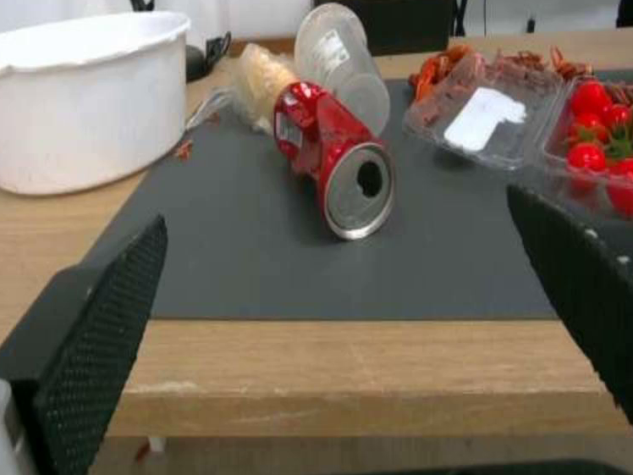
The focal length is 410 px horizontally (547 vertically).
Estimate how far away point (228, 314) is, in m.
0.232
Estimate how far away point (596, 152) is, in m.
0.294
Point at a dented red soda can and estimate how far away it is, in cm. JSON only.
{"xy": [324, 140], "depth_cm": 27.2}
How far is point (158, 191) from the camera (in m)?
0.357
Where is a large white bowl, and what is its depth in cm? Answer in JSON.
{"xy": [70, 104], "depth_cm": 32.9}
